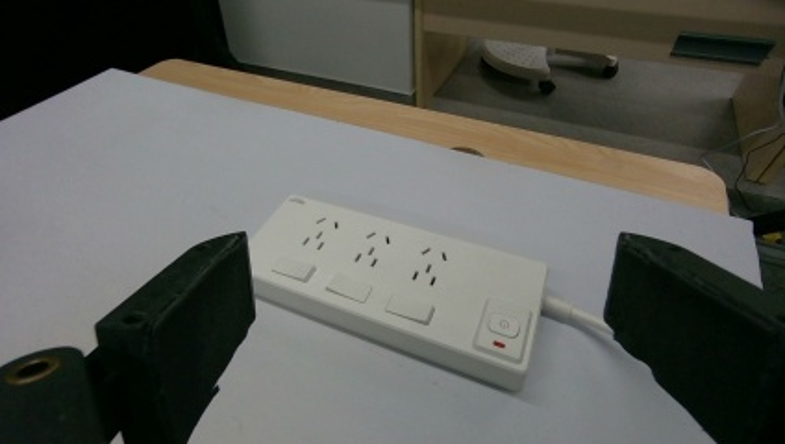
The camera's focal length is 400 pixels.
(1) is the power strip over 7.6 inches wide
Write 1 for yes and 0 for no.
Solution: 0
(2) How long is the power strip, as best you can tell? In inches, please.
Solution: 8.2
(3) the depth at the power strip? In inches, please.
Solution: 10.7
